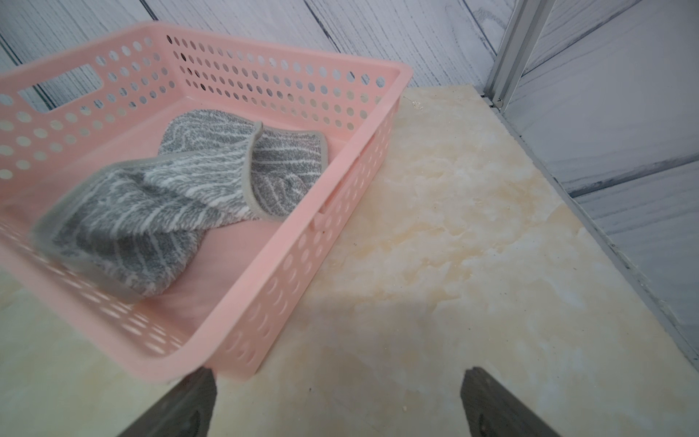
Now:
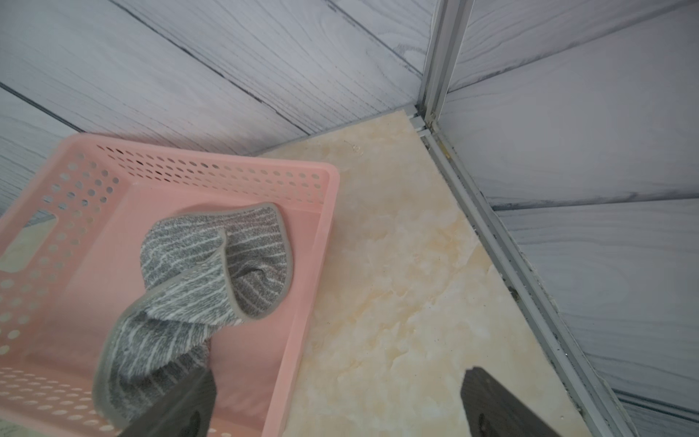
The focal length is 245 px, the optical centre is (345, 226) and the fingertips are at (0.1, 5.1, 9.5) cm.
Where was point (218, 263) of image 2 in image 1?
[242, 148]
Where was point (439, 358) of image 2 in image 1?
[506, 315]
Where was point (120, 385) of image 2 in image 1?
[76, 238]
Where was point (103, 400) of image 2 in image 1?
[45, 235]
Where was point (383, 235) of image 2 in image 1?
[438, 175]
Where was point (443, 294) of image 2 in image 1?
[514, 245]
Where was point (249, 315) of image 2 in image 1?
[261, 209]
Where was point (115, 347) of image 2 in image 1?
[91, 192]
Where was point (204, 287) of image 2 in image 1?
[218, 164]
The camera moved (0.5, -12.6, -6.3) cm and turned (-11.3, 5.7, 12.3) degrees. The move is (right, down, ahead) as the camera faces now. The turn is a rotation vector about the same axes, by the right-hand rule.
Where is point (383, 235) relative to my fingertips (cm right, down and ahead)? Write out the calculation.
Match in image 1: (438, 175)
Lens distortion: small
Corrected for the turn = (438, 175) rotated by (11.3, -5.7, -12.3) degrees = (398, 107)
Parallax in y = 107 - 235 = -128 px
Pixels from centre = 107 - 226 = -119 px
Depth = (focal length × move down - pixels from centre × move ahead) / parallax = (245 × (-12.6) - (-119) × (-6.3)) / (-128) = (-3087 - 749.7) / (-128) = -3836.7 / (-128) = 30.0 cm
Right of the camera = (x - centre x) × depth / focal length = (383 - 345) × 30.0 / 245 = 4.7 cm
Down from the camera = (y - centre y) × depth / focal length = (235 - 226) × 30.0 / 245 = 1.1 cm
Offset = (right, down, depth) - fingertips = (4.7, 1.1, 30.0) - (0.1, 5.1, 9.5) = (4.6, -4.0, 20.5) cm
Would closing now pinch that exact spot? no
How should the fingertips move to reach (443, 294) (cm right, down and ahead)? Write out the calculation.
Match in image 1: (514, 245)
Lens distortion: small
Corrected for the turn = (514, 245) rotated by (11.3, -5.7, -12.3) degrees = (478, 165)
Parallax in y = 165 - 294 = -129 px
Pixels from centre = 165 - 226 = -61 px
Depth = (focal length × move down - pixels from centre × move ahead) / parallax = (245 × (-12.6) - (-61) × (-6.3)) / (-129) = (-3087 - 384.3) / (-129) = -3471.3 / (-129) = 26.9 cm
Right of the camera ≈ 10.7 cm
Down from the camera ≈ 7.0 cm
Offset = (right, down, depth) - fingertips = (10.7, 7.0, 26.9) - (0.1, 5.1, 9.5) = (10.6, 1.9, 17.4) cm
Would closing now pinch that exact spot? no
